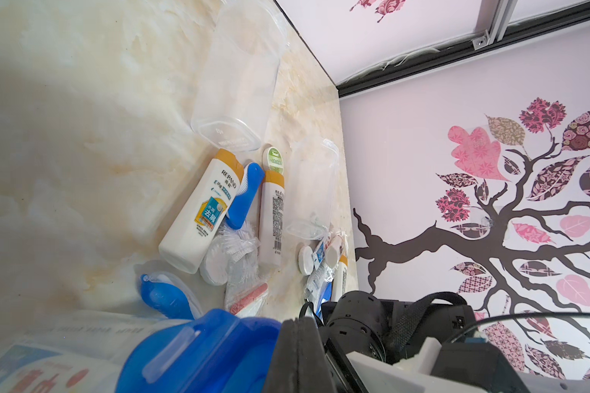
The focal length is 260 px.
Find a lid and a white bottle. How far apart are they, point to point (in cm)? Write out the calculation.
Lid: pixel (305, 254), depth ≈ 43.3 cm
White bottle: pixel (185, 243), depth ≈ 20.8 cm
Offset across the image ≈ 12.3 cm
Depth offset = 43.3 − 20.8 = 22.5 cm
Straight-line distance = √(offset across the image² + depth offset²) = √(12.3² + 22.5²) = 25.6 cm
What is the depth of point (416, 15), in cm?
62.7
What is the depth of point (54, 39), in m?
0.16
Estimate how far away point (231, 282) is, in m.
0.27
